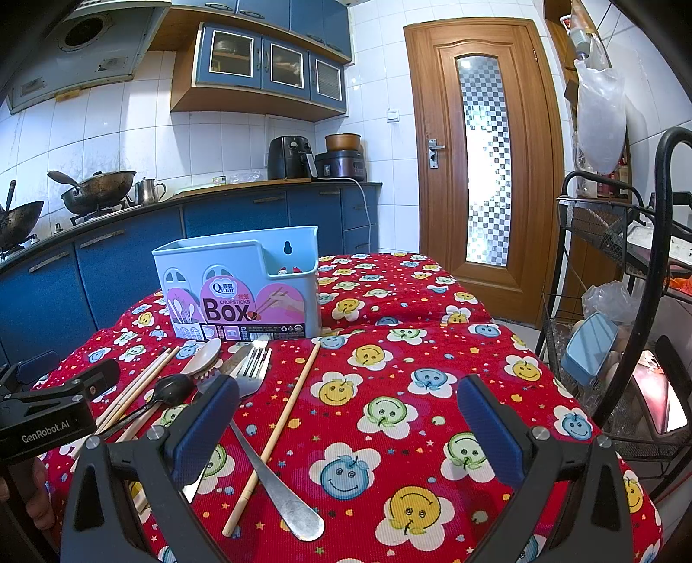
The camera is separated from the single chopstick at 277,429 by 15 cm.
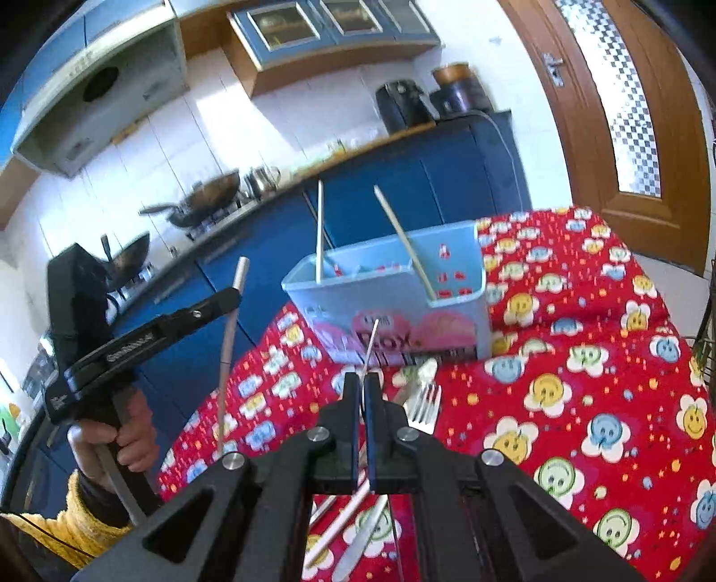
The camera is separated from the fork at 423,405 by 21 cm.
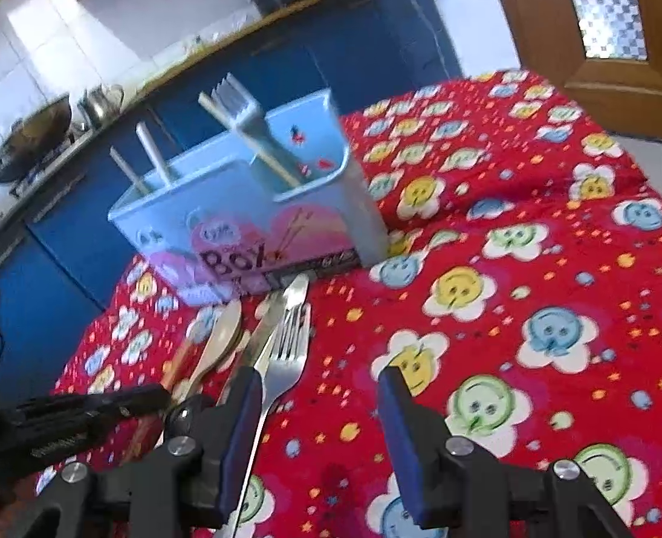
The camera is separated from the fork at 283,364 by 21 cm.
